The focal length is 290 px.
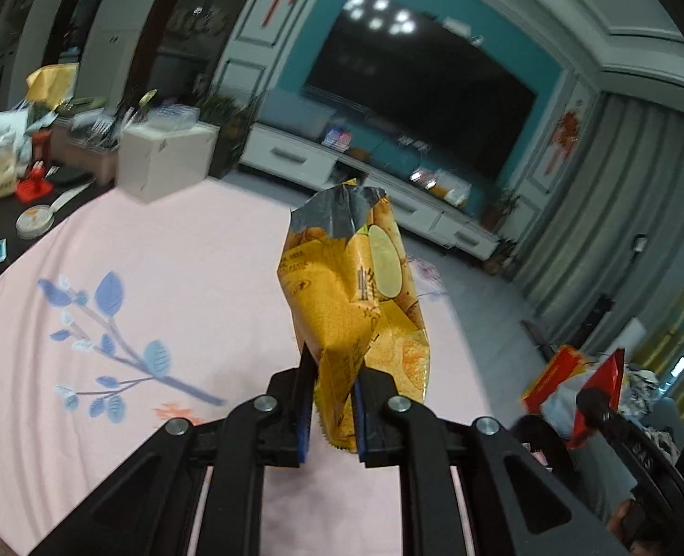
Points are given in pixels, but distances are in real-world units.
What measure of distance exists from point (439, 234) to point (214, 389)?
2.055m

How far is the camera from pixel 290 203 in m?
1.711

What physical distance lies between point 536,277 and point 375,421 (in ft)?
9.257

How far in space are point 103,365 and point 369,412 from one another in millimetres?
240

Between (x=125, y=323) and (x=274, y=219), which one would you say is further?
(x=274, y=219)

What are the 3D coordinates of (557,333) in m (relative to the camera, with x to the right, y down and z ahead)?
(1.747, 0.448, 1.817)

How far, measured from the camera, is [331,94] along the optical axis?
68.41 inches

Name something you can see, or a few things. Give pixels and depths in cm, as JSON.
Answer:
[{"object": "pink tablecloth", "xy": [163, 266], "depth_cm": 30.7}, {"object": "yellow potato-chip bag", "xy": [355, 313], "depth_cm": 7.9}]

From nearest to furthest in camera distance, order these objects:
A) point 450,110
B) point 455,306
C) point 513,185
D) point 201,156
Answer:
point 201,156 → point 455,306 → point 450,110 → point 513,185

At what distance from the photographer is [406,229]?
6.817 ft

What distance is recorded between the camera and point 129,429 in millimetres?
152

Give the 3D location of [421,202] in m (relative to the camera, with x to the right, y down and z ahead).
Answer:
(0.562, -0.529, 1.928)

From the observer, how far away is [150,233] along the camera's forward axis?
343mm

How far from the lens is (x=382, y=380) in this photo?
88mm

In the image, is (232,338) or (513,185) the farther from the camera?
(513,185)

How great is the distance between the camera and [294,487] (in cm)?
18.2

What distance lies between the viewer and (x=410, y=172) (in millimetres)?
2069

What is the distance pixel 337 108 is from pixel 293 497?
2139mm
